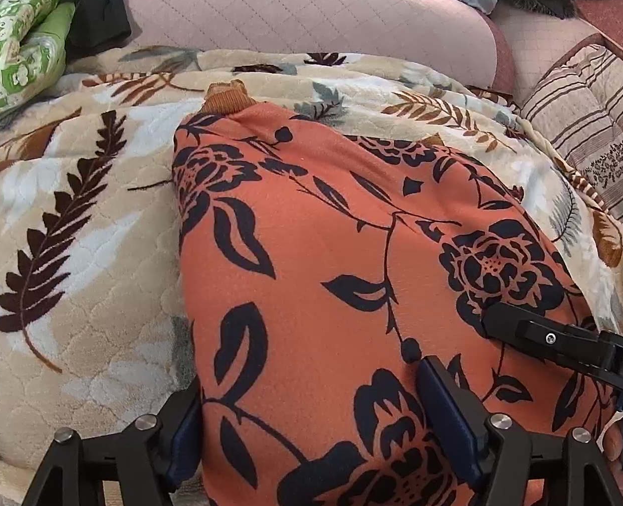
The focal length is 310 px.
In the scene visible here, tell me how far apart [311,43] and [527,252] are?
377 millimetres

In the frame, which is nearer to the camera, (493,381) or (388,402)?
(388,402)

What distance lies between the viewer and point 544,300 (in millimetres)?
126

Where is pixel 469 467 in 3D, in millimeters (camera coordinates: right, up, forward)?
(41, -55, 57)

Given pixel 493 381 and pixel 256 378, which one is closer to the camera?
pixel 256 378

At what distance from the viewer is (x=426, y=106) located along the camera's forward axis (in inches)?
13.72

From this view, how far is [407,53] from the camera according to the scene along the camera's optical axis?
38.0 centimetres

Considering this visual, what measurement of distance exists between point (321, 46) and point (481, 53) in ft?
0.98

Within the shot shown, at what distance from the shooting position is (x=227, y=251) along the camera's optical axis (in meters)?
0.10

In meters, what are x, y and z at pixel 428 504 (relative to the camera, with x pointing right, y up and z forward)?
(0.040, -0.086, 0.072)

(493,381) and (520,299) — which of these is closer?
(493,381)

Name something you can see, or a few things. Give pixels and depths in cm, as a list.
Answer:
- orange garment (351,286): 10.9 cm

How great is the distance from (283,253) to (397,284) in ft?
0.16

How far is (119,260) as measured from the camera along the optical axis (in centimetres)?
15.4

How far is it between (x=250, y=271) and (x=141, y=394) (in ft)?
0.29

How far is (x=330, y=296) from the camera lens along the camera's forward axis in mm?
101

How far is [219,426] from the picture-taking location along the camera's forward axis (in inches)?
2.85

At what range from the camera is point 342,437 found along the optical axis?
72 mm
